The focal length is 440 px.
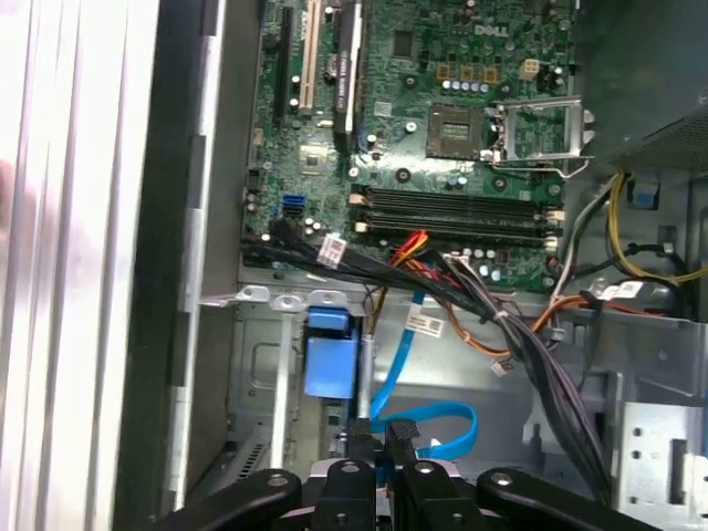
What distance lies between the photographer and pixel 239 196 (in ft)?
1.071

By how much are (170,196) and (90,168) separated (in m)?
0.233

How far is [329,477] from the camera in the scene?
0.359 ft

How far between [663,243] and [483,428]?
0.681 ft

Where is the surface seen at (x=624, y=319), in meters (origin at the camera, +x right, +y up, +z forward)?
(0.154, -0.028, 0.245)

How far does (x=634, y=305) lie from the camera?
25.9 cm

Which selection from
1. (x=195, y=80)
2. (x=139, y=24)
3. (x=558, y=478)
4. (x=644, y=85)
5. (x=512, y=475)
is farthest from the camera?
(x=139, y=24)

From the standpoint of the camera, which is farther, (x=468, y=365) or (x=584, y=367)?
(x=468, y=365)

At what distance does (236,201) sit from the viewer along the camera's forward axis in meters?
0.314

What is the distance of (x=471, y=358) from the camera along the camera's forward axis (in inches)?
13.93

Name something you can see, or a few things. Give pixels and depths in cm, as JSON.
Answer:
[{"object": "green board", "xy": [385, 137], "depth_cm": 34.3}]

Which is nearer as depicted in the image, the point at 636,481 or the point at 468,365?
the point at 636,481

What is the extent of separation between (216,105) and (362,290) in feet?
0.506

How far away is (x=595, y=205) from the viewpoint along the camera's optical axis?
1.090 ft

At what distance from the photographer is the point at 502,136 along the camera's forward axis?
33.7 centimetres

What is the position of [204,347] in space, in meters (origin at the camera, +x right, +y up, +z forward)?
(-0.092, -0.048, 0.274)

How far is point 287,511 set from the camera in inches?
4.01

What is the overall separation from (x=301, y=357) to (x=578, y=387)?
0.574ft
